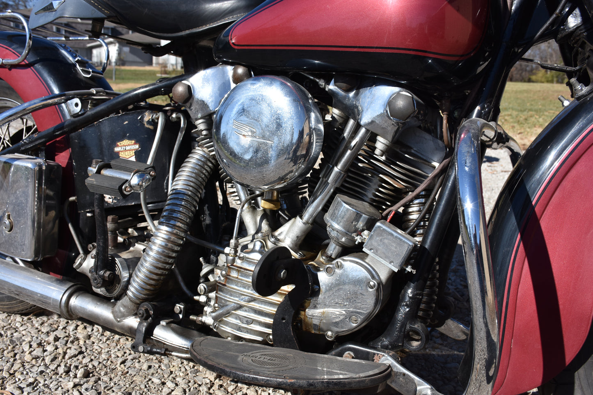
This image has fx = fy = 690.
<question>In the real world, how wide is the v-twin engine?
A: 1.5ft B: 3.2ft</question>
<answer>A</answer>
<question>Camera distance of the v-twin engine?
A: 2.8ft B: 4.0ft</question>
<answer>B</answer>
